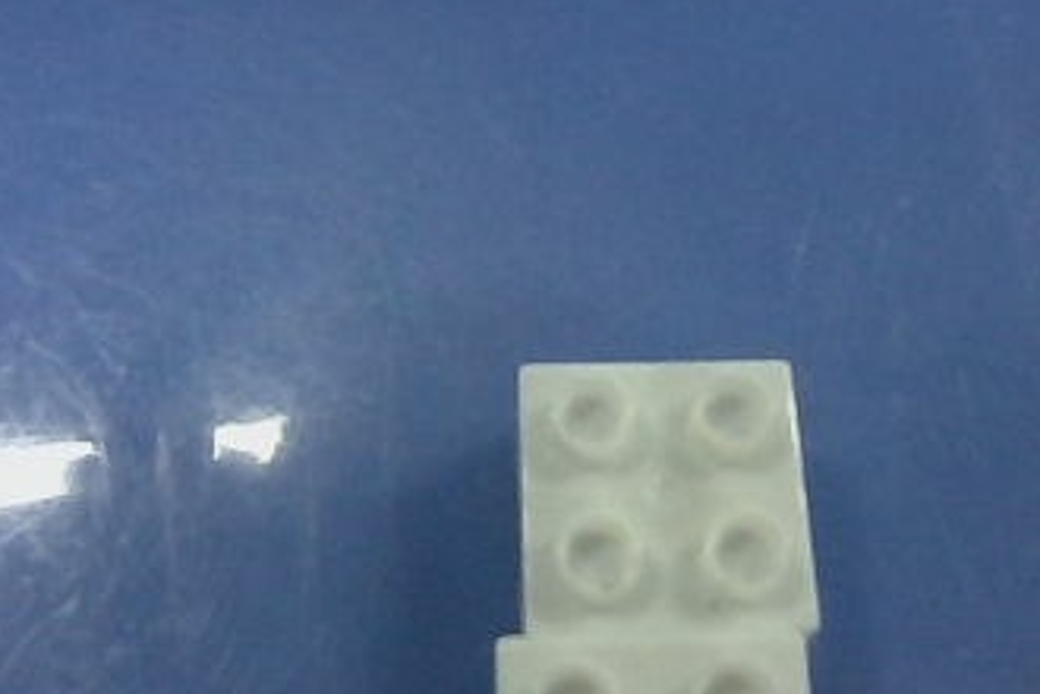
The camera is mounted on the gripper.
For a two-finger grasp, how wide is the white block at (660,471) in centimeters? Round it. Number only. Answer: 3
